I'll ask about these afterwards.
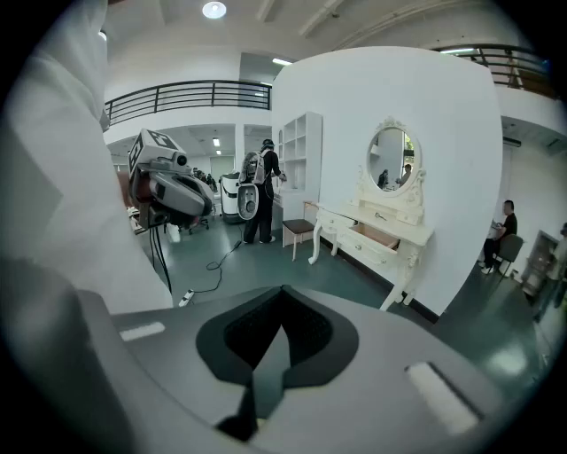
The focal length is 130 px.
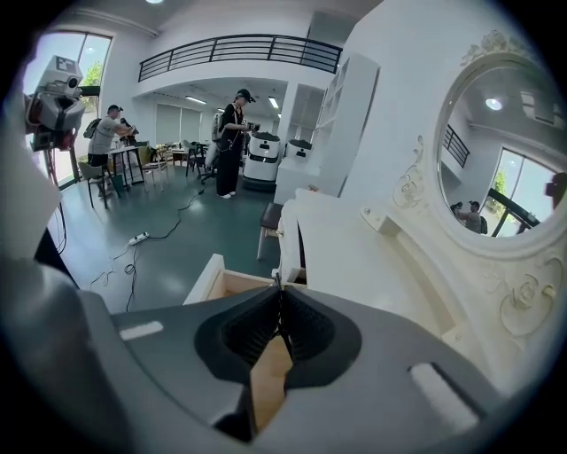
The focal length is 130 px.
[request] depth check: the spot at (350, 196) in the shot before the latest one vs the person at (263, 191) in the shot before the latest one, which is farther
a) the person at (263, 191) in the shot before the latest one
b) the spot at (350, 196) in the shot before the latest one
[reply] a)
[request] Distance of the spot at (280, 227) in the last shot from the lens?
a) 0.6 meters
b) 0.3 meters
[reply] a)
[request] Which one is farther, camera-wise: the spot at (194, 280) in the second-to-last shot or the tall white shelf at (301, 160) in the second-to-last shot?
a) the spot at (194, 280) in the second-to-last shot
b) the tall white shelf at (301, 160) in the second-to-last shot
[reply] b)
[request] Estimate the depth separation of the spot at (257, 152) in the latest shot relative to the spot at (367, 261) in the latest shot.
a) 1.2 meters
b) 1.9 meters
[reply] b)
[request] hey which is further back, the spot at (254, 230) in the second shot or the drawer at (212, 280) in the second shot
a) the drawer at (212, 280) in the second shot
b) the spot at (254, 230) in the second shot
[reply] b)
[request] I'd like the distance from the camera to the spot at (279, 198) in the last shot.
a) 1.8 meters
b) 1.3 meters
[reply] b)
